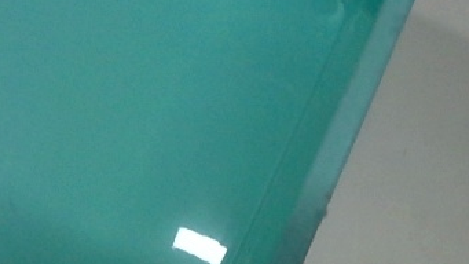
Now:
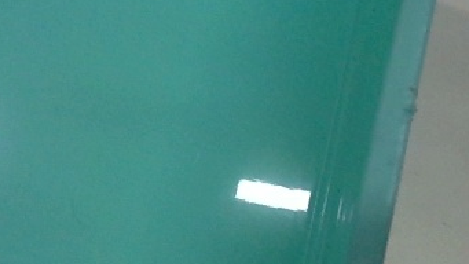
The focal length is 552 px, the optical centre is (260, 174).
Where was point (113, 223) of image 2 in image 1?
[92, 247]
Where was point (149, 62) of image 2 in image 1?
[145, 89]
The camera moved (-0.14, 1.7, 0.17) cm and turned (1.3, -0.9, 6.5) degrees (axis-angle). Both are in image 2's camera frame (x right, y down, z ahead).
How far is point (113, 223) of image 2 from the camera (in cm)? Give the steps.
Same point in image 1: (92, 247)
Lens distortion: small
Without the rotation = (92, 247) rotated by (-1.3, 0.9, -6.5) degrees = (111, 277)
Disparity in y = 277 - 223 = 54 px
Pixels from centre = 277 - 174 = 103 px
Depth = (focal length * move down - pixels from centre * move ahead) / disparity = (552 * 1.7 - 103 * 0.17) / 54 = (938.4 - 17.51) / 54 = 920.89 / 54 = 17.1 cm
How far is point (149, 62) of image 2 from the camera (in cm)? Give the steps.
Same point in image 1: (145, 89)
Lens distortion: small
Without the rotation = (145, 89) rotated by (-1.3, 0.9, -6.5) degrees = (146, 115)
Disparity in y = 115 - 62 = 53 px
Pixels from centre = 115 - 174 = -59 px
Depth = (focal length * move down - pixels from centre * move ahead) / disparity = (552 * 1.7 - (-59) * 0.17) / 53 = (938.4 - (-10.03)) / 53 = 948.43 / 53 = 17.9 cm
